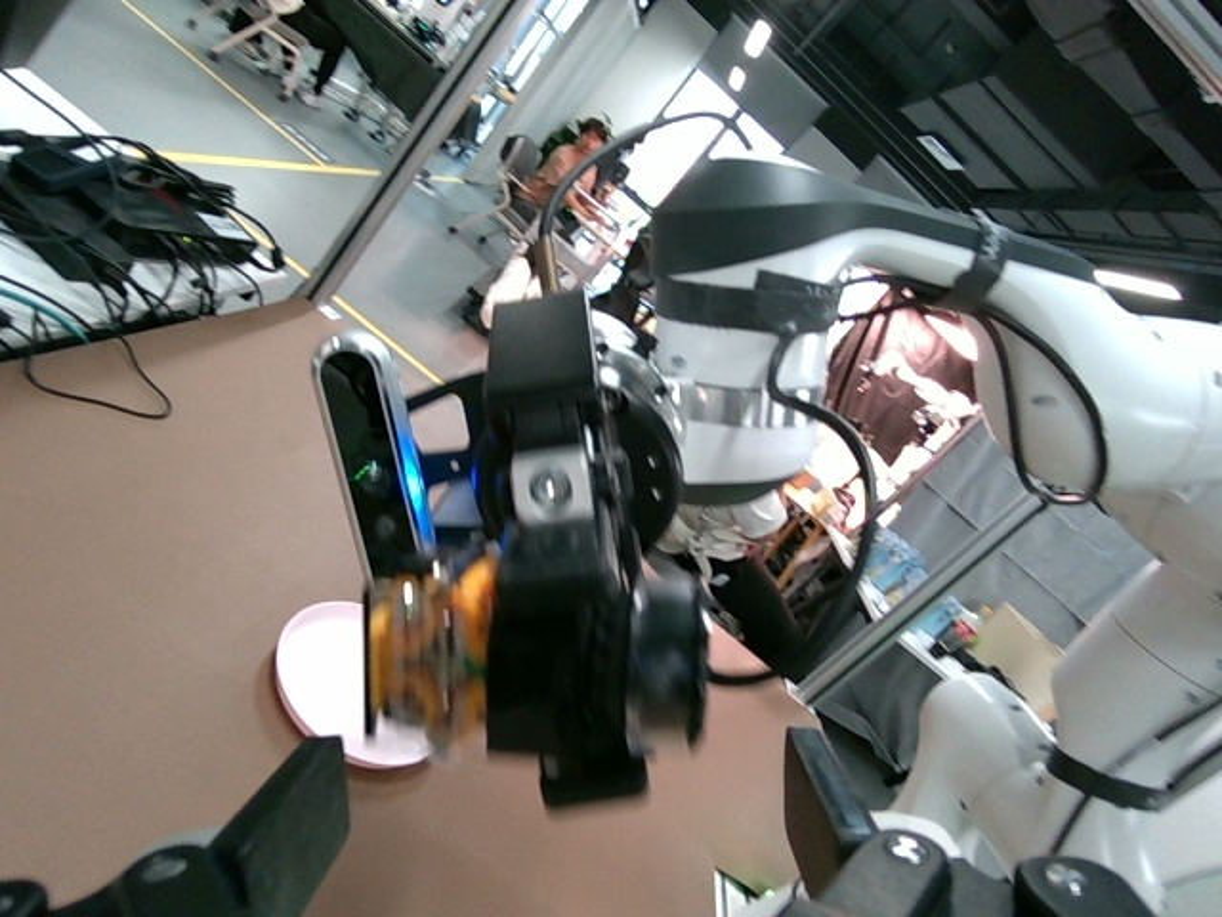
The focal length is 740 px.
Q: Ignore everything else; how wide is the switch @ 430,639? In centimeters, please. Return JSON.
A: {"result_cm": 3.7}
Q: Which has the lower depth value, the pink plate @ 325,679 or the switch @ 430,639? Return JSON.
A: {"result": "switch"}
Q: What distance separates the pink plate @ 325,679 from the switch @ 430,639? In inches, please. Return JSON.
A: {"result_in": 21.1}
